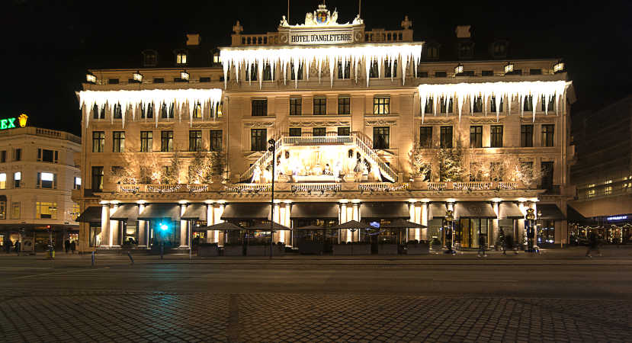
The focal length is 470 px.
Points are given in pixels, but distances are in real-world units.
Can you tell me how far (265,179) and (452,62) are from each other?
24.6 meters

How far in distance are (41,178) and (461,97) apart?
2092 inches

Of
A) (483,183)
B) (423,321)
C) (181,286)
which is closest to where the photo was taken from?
(423,321)

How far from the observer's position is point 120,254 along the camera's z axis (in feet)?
146

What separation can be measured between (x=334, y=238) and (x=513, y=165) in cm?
2034

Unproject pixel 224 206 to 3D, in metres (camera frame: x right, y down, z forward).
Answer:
(-9.06, 3.44, 46.34)

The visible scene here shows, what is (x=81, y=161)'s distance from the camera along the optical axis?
180ft

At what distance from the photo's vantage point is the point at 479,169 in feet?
162

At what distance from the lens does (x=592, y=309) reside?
12070 mm

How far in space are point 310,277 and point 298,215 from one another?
2422 centimetres

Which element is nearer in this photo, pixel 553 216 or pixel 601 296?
pixel 601 296

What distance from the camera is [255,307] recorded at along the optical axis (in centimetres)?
1242

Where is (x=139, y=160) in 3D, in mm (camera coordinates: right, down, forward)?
(-20119, -1257, 53219)

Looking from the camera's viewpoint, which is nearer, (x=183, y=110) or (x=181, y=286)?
(x=181, y=286)

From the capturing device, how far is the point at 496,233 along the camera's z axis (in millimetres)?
43656

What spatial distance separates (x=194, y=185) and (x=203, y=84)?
12864 mm

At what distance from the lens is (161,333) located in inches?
382

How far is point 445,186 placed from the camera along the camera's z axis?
146 ft

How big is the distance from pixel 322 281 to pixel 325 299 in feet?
16.3

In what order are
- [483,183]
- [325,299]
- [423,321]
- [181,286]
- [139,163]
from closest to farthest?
[423,321]
[325,299]
[181,286]
[483,183]
[139,163]

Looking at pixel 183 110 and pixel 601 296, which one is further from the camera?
pixel 183 110

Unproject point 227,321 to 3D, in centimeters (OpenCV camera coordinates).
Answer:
(-202, 342, 1070)

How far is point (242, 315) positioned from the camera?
11305mm
